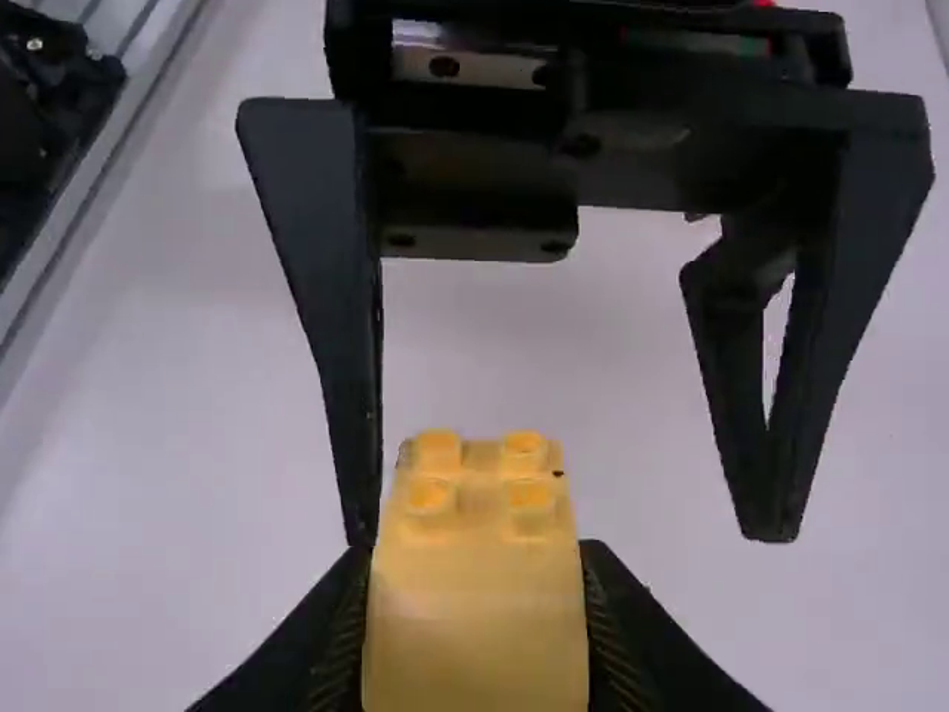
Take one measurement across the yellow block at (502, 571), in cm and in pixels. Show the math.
Physical size ≈ 3.1 cm
Edge pixels: (371, 571), (580, 571)
Size in pixels = 580 - 371 = 209 px
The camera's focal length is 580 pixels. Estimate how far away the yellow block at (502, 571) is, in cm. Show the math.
Distance = focal length × physical size / size in pixels = 580 × 3.1 / 209 = 8.6 cm
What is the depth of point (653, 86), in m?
0.103
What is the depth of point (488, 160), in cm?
12.6
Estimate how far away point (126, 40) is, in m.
0.432
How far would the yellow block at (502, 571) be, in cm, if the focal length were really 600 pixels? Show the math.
Distance = focal length × physical size / size in pixels = 600 × 3.1 / 209 = 8.9 cm
